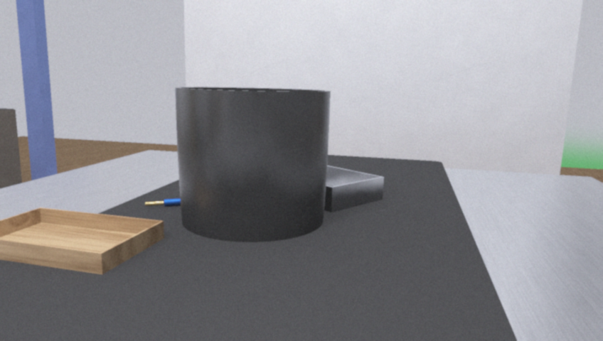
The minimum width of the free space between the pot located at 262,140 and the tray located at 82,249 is 2 centimeters.
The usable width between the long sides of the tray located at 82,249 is 7 centimeters.
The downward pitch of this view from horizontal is 11°.
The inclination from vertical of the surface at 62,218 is 0°.
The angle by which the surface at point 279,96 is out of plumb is 0°.
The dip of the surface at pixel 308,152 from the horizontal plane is 89°.
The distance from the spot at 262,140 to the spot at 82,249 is 15 centimeters.
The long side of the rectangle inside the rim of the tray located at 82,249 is 11 centimeters.
